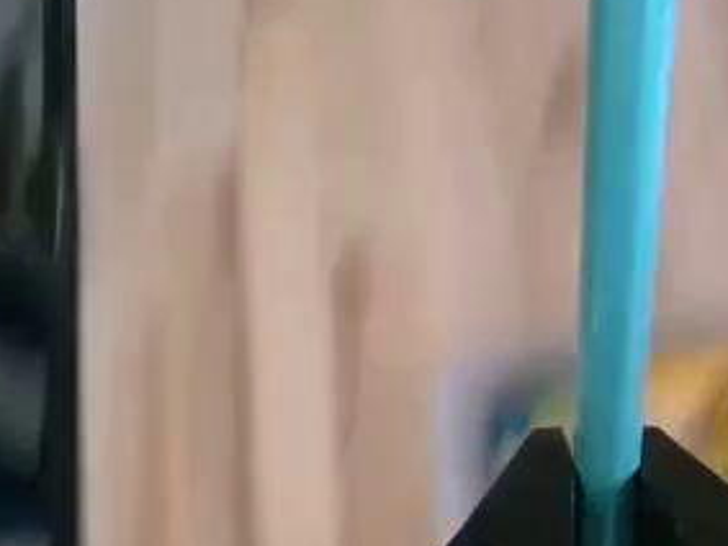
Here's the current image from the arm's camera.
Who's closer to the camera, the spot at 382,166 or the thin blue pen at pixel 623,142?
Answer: the thin blue pen at pixel 623,142
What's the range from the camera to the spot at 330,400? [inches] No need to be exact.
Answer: 14 inches
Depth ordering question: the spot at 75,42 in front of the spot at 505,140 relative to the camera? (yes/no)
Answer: no
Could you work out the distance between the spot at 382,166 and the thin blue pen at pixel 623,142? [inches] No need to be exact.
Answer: 11 inches
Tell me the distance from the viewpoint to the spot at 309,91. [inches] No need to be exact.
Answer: 15 inches
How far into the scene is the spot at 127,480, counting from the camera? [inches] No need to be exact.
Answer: 15 inches
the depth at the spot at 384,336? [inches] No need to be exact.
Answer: 13 inches
